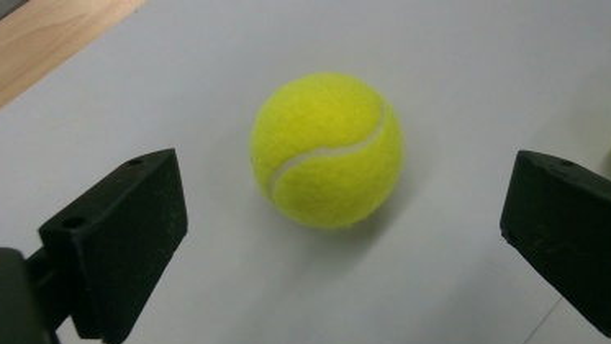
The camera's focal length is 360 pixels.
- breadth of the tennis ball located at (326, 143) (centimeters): 6.0
